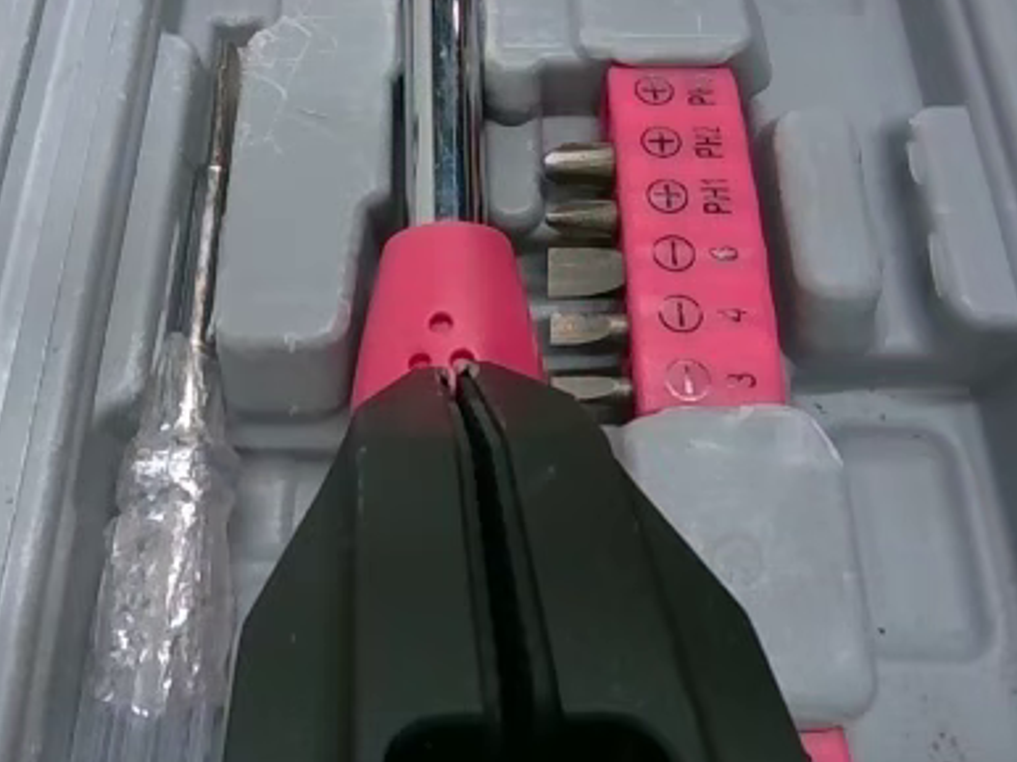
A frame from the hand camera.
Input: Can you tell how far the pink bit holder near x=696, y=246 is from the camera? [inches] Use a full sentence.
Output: The camera is separated from the pink bit holder near x=696, y=246 by 4.6 inches.
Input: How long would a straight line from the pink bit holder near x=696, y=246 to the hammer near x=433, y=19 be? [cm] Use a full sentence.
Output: The pink bit holder near x=696, y=246 and the hammer near x=433, y=19 sit about 4.4 centimeters from each other.
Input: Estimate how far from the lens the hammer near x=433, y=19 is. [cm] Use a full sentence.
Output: Seen from the camera, the hammer near x=433, y=19 lies at a depth of 13.2 centimeters.
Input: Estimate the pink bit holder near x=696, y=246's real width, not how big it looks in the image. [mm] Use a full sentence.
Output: For the pink bit holder near x=696, y=246, the width is 16 millimeters.
